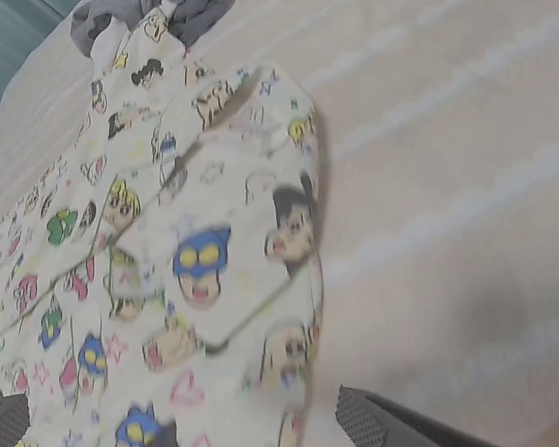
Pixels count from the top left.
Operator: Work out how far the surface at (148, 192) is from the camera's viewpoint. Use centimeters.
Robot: That's 28.2 cm.
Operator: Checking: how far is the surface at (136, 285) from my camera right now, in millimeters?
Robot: Close to 237 mm.
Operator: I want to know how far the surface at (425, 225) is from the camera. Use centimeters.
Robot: Roughly 18.6 cm from the viewpoint.
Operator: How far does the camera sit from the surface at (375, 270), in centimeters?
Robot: It's 18.8 cm away.
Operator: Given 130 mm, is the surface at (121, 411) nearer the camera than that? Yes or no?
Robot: no
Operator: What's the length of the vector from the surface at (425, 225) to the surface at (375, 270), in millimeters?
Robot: Close to 37 mm.
